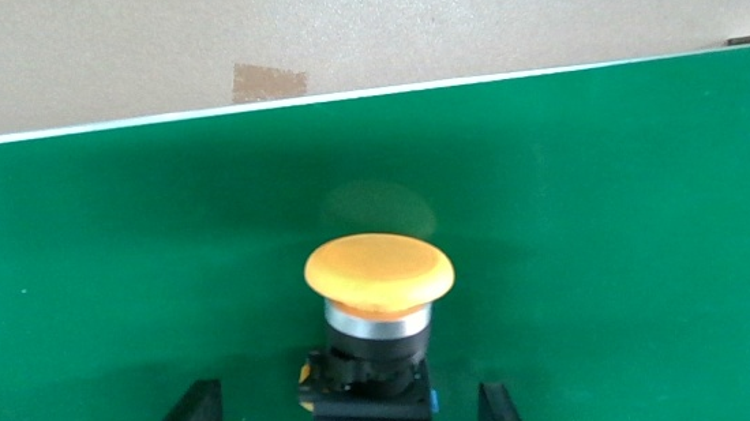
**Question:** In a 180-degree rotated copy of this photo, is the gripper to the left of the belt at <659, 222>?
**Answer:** no

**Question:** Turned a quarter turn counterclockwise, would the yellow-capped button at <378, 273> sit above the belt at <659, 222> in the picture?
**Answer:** no

